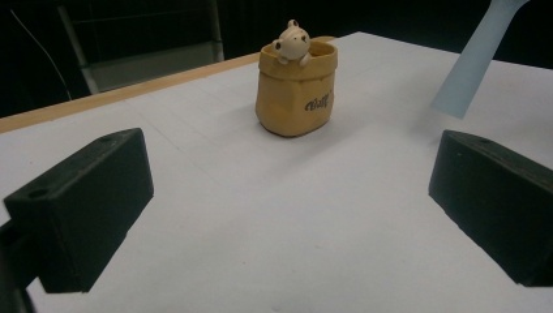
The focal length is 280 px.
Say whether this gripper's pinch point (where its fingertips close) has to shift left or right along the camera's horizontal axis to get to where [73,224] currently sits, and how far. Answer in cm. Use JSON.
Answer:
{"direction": "left", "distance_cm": 4.5}

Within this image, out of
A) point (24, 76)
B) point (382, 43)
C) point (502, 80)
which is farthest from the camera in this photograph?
point (24, 76)

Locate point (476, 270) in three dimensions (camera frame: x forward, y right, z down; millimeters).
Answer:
(169, 120, 68)

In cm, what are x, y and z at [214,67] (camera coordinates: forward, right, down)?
(51.9, -11.5, -16.5)

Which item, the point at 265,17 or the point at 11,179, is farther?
the point at 265,17

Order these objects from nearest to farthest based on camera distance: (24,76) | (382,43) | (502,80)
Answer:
(502,80), (382,43), (24,76)

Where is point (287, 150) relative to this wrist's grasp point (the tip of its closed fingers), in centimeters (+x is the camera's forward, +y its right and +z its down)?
(16.4, 0.5, -0.2)

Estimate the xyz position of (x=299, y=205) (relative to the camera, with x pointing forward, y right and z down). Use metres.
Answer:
(0.213, 0.017, 0.036)

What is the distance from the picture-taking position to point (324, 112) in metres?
0.291

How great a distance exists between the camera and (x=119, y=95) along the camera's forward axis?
420 millimetres

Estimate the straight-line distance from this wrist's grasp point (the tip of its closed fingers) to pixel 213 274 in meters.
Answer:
0.105

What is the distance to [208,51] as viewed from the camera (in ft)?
6.007

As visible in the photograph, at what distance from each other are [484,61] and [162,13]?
174.0cm

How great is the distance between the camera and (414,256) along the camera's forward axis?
6.97 inches

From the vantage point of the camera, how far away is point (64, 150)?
27.3 cm

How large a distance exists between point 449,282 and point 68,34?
1.683 meters

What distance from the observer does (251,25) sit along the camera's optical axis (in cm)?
205.3

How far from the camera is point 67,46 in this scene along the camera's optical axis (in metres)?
1.322

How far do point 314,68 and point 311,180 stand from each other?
0.102 m

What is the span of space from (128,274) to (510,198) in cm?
18.5

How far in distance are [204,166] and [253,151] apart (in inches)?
1.90

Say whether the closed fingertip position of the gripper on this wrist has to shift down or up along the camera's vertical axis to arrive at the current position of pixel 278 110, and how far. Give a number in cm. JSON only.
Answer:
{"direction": "up", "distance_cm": 4.1}

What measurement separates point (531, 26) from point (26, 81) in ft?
5.914

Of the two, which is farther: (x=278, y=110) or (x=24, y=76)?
(x=24, y=76)

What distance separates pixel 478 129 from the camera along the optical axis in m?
0.300

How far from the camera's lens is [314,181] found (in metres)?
0.235

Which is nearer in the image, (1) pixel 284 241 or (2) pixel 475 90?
(1) pixel 284 241
